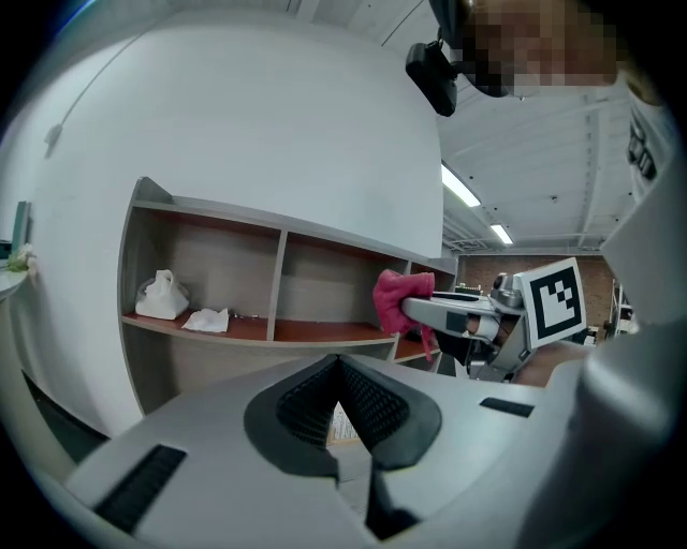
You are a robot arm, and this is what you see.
Find the distance between pixel 293,397 and the camera.
=> ~2.5in
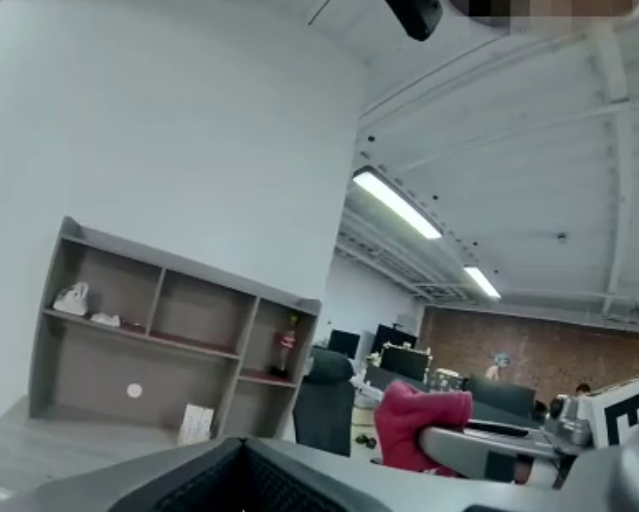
Find the distance between pixel 342,380 and the camera.
=> ~51.8in
